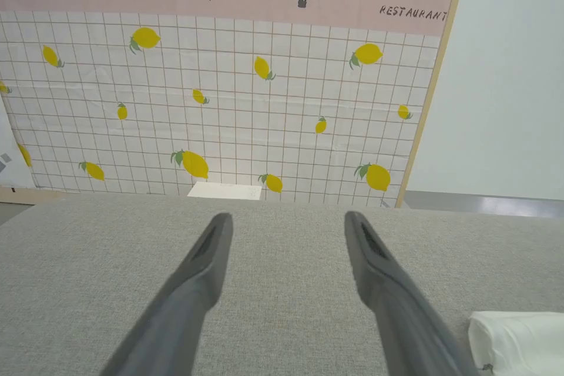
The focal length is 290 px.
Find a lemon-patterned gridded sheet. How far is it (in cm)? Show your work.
Position in the image: (158, 101)
Endpoints: (3, 97), (419, 117)
Apparent size = sqrt((419 - 3)^2 + (117 - 97)^2) = 416 px
True size: about 125.4 cm
Depth = focal length * true size / apparent size = 290 * 125.4 / 416 = 87.4 cm
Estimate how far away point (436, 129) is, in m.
1.006
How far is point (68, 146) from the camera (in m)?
0.928
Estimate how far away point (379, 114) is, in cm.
84.6
